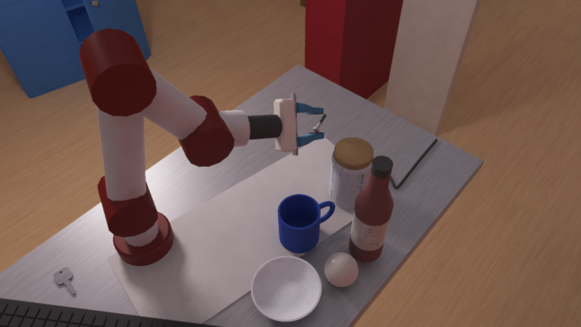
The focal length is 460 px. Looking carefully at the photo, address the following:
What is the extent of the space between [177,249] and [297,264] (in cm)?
22.2

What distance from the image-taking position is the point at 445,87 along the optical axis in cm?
193.7

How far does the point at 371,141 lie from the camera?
1.006m

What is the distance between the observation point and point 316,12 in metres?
1.843

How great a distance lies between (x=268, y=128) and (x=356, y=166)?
0.547 feet

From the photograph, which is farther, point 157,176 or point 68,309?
point 157,176

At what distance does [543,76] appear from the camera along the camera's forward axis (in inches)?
95.27

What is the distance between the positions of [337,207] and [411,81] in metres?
1.322

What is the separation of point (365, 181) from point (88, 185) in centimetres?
152.9

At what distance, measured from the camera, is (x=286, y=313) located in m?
0.739

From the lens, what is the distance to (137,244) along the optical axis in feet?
2.592

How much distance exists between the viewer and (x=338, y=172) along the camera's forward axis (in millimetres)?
815

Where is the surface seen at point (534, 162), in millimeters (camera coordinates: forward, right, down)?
(2021, 1082, -4)

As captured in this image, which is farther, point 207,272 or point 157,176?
point 157,176

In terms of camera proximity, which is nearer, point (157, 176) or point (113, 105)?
point (113, 105)

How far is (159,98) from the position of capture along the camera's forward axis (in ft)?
1.988

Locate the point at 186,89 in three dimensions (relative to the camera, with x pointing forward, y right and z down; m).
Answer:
(2.395, -0.547, -0.390)
